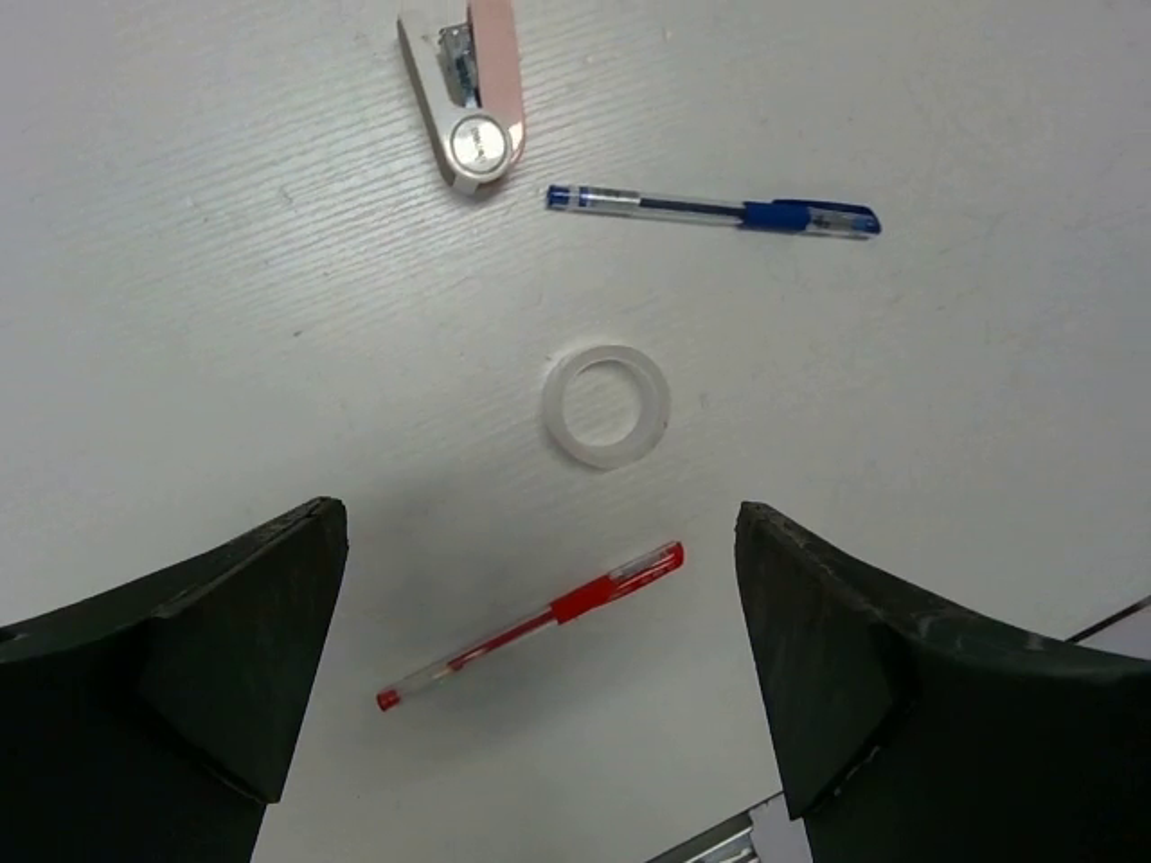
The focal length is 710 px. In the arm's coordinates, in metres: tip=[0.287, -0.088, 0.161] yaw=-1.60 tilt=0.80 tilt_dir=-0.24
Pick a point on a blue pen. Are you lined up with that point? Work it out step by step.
Blue pen: pixel (785, 216)
Going straight down, the gripper lands at: (474, 438)
Gap right in the picture ≈ 0.132 m
Gap up in the picture ≈ 0.095 m
Picture right, in the arm's axes = (cos(yaw), sin(yaw)) = (cos(-1.60), sin(-1.60)) = (-0.029, -1.000)
Picture up, in the arm's axes = (-sin(yaw), cos(yaw)) = (1.000, -0.029)
Move = gap right * picture right + gap up * picture up = 0.132 * (-0.029, -1.000) + 0.095 * (1.000, -0.029) = (0.091, -0.135) m
Goal = tip + move = (0.287, -0.088) + (0.091, -0.135) = (0.378, -0.223) m
Distance to move = sqrt(0.091^2 + (-0.135)^2) = 0.163 m
Lined up (within 0.02 m)? 0.163 >= 0.02, so no
